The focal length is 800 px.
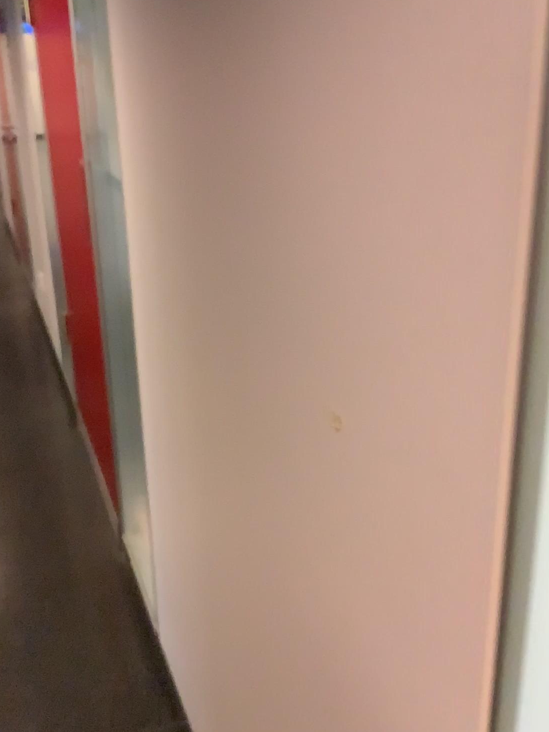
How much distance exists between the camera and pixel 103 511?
8.61ft

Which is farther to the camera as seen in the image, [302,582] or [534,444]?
[302,582]

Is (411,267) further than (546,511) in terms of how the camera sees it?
Yes

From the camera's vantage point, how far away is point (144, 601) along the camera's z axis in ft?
7.15

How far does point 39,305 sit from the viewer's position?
190 inches

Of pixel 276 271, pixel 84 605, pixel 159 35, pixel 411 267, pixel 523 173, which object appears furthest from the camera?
pixel 84 605

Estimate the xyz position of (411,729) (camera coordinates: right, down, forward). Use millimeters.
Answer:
(109, 290, 652)

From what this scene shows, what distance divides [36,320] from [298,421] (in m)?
4.21

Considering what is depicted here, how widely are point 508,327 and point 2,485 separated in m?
2.62

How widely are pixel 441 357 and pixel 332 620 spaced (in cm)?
36

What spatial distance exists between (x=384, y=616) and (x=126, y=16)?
1.09 m

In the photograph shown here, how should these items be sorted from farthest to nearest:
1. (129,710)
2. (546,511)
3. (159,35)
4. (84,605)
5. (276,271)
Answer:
(84,605), (129,710), (159,35), (276,271), (546,511)

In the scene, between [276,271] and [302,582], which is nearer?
[276,271]

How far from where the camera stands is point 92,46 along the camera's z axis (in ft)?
6.01

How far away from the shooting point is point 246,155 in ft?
2.74

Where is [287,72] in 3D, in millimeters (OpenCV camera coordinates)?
(11, -258, 703)

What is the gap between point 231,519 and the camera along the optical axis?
111 centimetres

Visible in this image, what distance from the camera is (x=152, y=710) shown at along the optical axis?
1799mm

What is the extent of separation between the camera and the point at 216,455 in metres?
1.14

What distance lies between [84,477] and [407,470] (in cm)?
239

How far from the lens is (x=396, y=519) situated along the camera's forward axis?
2.06 ft

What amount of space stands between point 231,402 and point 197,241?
0.73ft

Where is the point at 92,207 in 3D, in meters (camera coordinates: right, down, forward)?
(-0.49, -0.42, 2.12)
